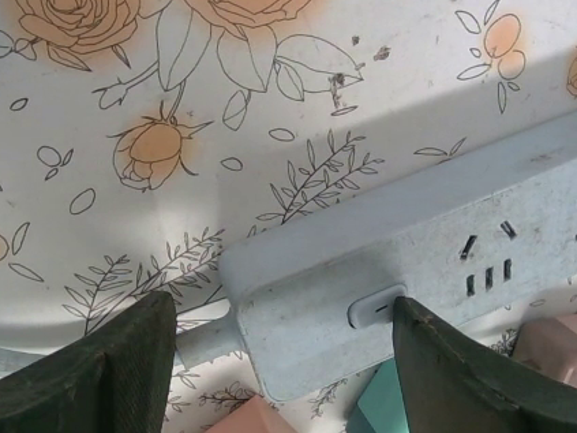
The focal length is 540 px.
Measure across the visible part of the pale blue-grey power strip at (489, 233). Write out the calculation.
Physical size ~ 4.8 cm
Edge pixels: (457, 157), (516, 298)
Apparent size = sqrt((516 - 457)**2 + (298 - 157)**2) = 153 px
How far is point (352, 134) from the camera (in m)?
0.15
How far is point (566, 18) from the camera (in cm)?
15.9
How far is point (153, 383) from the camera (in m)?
0.12
